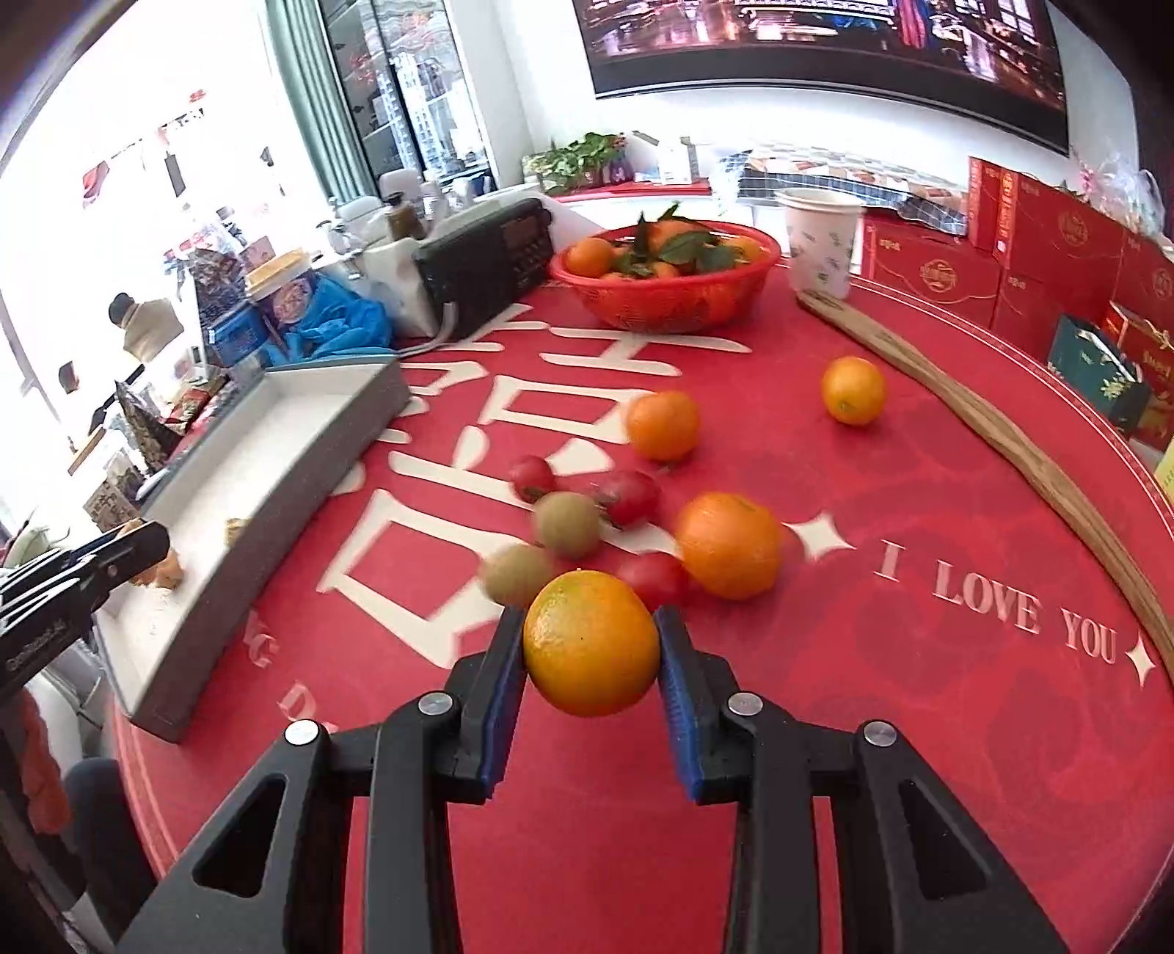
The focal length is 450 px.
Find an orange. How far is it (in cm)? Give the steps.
Position in the image: (588, 634)
Endpoints: (523, 643), (658, 643)
Size in the image = 658 - 523 = 135 px
Real size ≈ 3.2 cm
Depth = focal length · real size / size in the image = 450 · 3.2 / 135 = 10.7 cm
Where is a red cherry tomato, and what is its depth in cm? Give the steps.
Position in the image: (625, 494)
Endpoints: (602, 510), (655, 483)
Size in the image = √((655 - 602)² + (510 - 483)²) = 59 px
Real size ≈ 2.4 cm
Depth = focal length · real size / size in the image = 450 · 2.4 / 59 = 18.3 cm
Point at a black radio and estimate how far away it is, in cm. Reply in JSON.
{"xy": [486, 263], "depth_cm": 34.4}
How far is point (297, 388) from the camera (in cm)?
34.9
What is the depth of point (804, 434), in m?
0.21
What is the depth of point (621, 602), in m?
0.11
